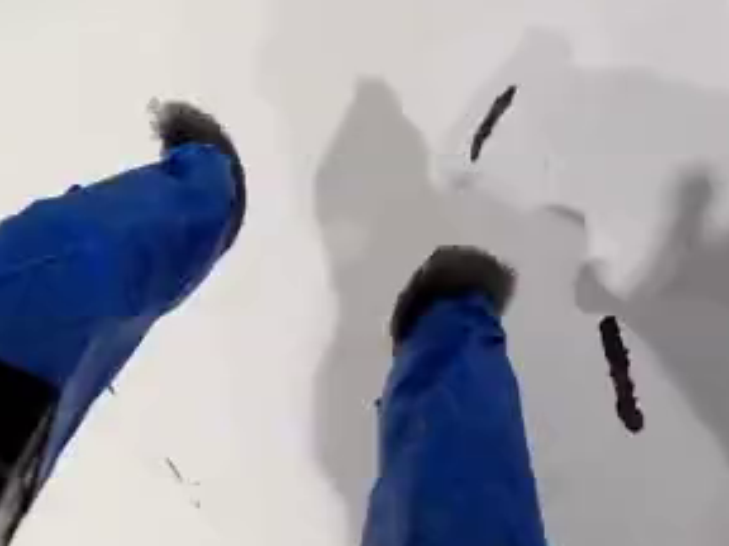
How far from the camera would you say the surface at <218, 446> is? 21.0 cm.
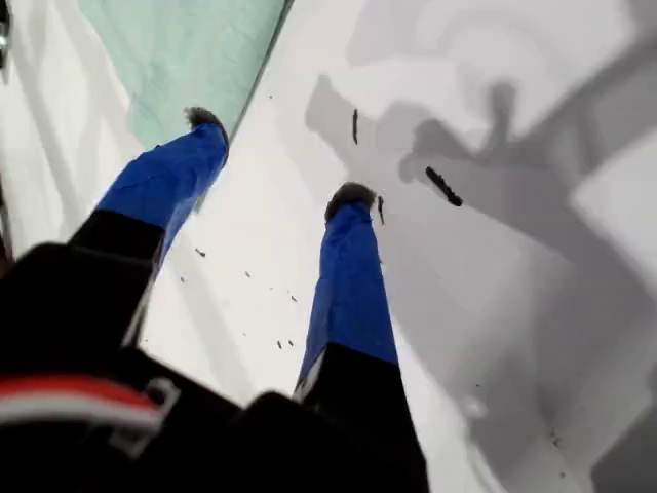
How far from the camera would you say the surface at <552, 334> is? 14.2 cm.
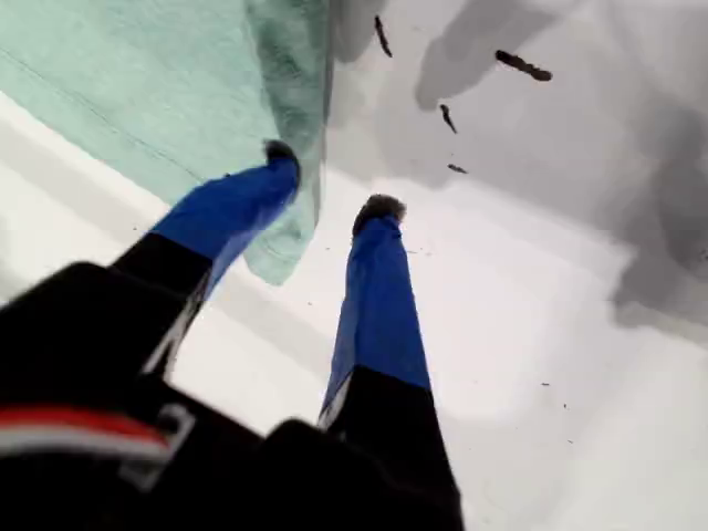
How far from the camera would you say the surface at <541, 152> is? 14.8 cm.
